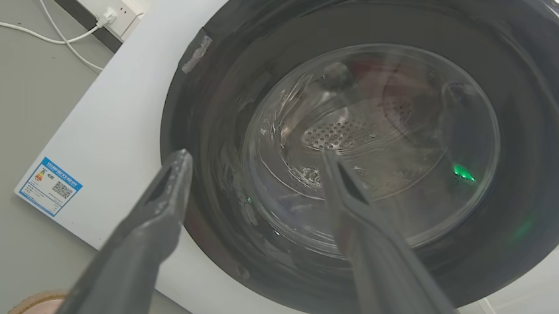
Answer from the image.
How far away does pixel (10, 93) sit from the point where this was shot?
approx. 65.6 cm
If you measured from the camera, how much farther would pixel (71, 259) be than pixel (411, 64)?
approx. 20.1 cm
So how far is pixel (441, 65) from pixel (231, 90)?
approx. 23.0 cm
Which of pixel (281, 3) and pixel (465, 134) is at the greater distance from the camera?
pixel (465, 134)
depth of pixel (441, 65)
approx. 34.9 cm
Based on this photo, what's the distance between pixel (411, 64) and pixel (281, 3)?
approx. 16.0 cm
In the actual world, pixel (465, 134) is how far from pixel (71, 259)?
approx. 65.2 cm
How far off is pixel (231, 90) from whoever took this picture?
approx. 36.5 cm
